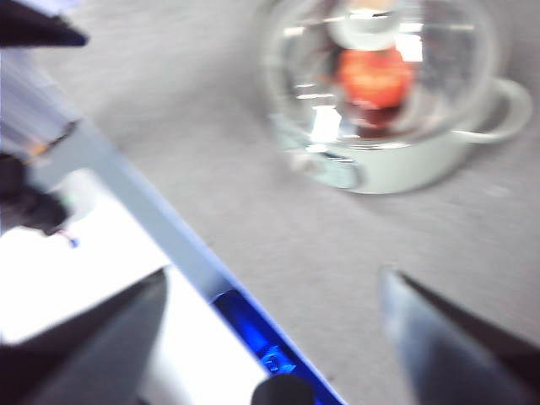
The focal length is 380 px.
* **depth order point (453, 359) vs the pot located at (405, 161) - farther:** pot located at (405, 161)
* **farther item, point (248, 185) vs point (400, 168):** point (248, 185)
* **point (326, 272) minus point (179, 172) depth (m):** -0.09
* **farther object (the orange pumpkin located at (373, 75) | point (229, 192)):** point (229, 192)
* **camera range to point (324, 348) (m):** 0.43
